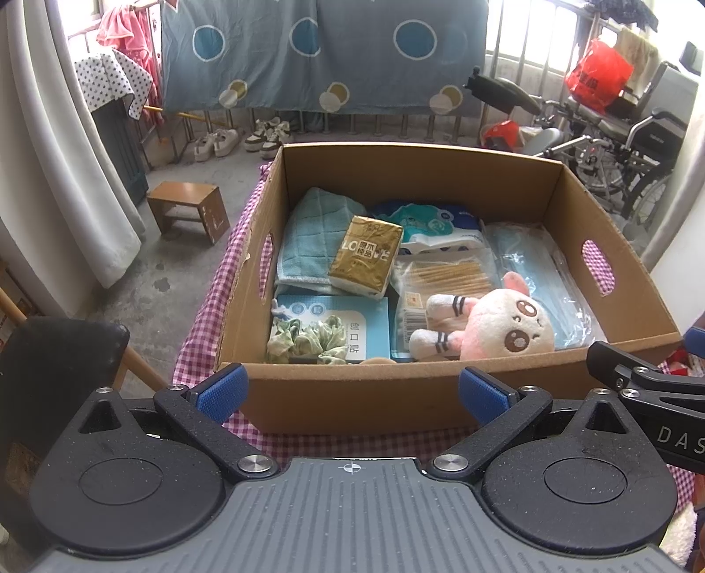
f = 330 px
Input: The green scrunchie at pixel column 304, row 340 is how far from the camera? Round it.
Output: Depth: 24 cm.
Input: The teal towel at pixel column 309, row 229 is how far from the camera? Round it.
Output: Depth: 33 cm.
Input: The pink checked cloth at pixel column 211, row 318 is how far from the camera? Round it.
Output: Depth: 30 cm.
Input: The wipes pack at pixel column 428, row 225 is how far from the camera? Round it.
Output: Depth: 36 cm.
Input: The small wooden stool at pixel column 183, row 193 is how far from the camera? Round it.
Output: Depth: 99 cm.
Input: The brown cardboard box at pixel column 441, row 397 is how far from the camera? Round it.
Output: Depth: 18 cm.
